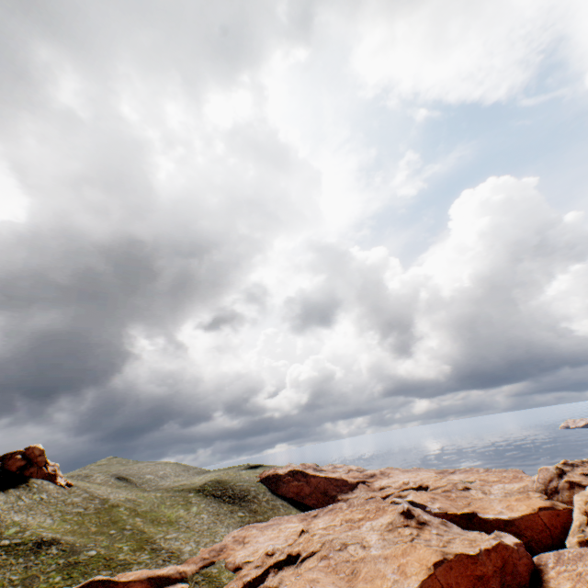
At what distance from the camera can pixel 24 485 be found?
58.3m

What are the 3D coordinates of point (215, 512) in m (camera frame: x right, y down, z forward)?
(-16.52, 45.88, 61.81)

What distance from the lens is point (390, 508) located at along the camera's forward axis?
56719 millimetres

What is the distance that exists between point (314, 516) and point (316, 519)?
4.52ft

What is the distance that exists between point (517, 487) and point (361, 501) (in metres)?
39.8

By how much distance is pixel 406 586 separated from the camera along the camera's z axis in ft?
104

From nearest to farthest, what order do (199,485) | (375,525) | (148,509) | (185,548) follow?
(185,548), (375,525), (148,509), (199,485)

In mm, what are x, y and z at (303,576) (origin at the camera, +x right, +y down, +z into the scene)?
(1143, 33483, 34844)

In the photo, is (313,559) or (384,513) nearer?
(313,559)

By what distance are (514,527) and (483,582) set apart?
2068 cm

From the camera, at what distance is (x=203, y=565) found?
4431cm

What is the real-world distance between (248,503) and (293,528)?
1740 cm

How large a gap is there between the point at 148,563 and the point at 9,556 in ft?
62.4

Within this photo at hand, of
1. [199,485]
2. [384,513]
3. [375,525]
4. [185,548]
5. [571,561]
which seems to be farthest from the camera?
[199,485]

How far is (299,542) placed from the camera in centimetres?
4450

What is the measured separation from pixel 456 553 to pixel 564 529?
1185 inches

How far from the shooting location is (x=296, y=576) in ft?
115

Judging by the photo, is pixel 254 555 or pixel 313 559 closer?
pixel 313 559

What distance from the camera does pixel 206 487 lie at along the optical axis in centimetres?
7206

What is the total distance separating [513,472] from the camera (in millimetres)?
79438

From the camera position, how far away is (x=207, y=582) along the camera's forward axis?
4094 centimetres

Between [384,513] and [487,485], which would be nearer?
[384,513]

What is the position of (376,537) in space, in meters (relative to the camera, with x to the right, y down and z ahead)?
(12.42, 36.84, 44.41)
